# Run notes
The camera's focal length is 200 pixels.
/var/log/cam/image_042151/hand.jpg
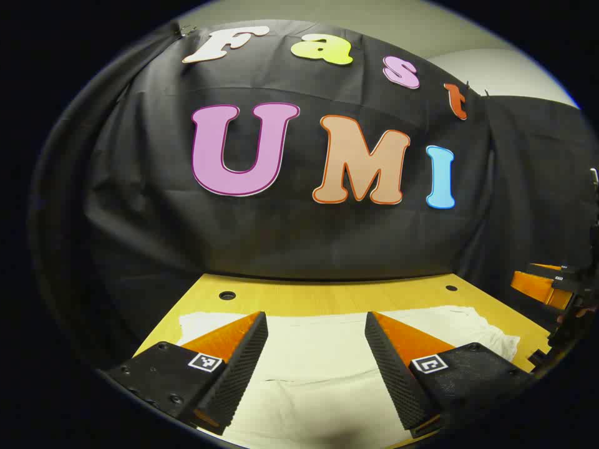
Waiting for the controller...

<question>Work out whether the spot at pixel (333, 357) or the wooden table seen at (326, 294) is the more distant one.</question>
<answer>The wooden table seen at (326, 294).</answer>
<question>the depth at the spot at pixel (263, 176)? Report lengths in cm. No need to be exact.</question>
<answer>Roughly 50 cm.</answer>
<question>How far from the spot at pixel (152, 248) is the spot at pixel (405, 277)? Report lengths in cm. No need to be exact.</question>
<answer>Roughly 90 cm.</answer>
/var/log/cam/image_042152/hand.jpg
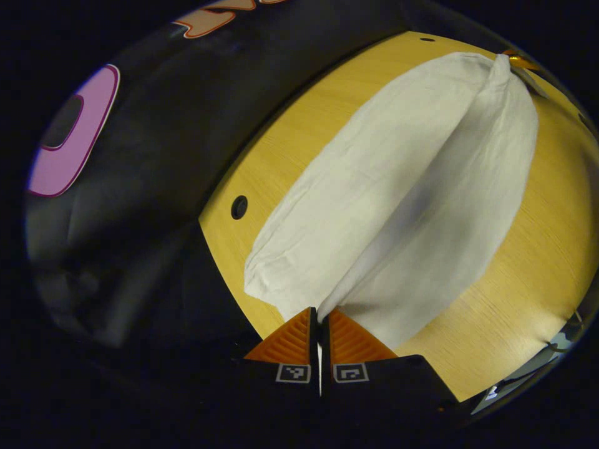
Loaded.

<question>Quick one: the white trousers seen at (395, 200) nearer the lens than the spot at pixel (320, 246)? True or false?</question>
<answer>True.</answer>
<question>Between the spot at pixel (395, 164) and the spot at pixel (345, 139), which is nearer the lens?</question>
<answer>The spot at pixel (395, 164).</answer>
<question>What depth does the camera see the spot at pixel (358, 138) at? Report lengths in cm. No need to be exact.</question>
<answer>Roughly 21 cm.</answer>
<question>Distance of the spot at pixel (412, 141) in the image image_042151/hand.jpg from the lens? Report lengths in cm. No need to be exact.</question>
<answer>Roughly 49 cm.</answer>
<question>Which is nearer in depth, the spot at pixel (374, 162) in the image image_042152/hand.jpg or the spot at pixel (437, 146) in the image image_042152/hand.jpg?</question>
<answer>The spot at pixel (437, 146) in the image image_042152/hand.jpg.</answer>
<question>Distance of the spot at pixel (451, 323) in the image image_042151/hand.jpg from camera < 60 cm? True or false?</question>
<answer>True.</answer>
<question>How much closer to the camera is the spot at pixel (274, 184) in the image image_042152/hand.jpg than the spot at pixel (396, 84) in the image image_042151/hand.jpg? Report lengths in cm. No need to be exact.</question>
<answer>13 cm.</answer>
